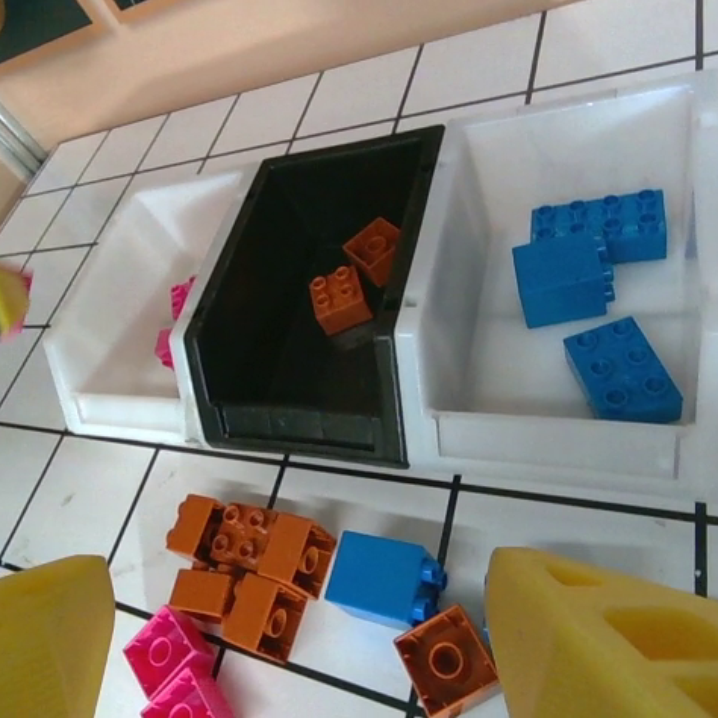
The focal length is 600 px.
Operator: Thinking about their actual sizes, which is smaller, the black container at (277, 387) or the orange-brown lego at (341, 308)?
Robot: orange-brown lego
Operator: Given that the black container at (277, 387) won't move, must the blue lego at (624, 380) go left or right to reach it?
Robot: left
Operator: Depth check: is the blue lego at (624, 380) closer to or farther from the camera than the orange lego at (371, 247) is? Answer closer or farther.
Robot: closer
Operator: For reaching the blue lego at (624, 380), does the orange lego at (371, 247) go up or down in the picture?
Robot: down
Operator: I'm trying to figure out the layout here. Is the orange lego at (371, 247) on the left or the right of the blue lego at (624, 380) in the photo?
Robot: left
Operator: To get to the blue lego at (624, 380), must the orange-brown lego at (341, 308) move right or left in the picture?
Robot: right
